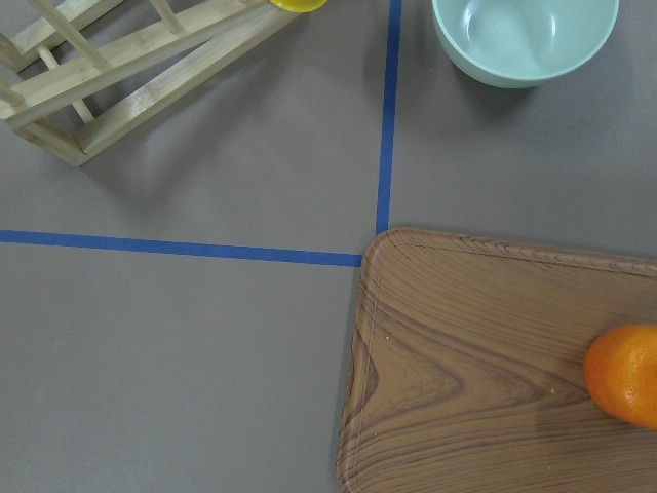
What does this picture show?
It shows a grey surface marked with blue lines, with an orange fruit on a brown tray, a pale green bowl and part of a wooden rack.
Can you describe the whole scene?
A grey surface is seen from above, with blue lines running across it. A brown wood-grain tray holding an orange fruit is at the lower right, and a pale green bowl is at the upper right. At the upper left is a light wooden rack with pegs, with a bit of something yellow beside it at the top edge.
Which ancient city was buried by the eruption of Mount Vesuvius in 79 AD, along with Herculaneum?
Pompeii was buried by the eruption.
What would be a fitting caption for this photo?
A wood-grain tray and other household items on a taped grey surface.
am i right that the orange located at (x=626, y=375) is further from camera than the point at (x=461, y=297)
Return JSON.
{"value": false}
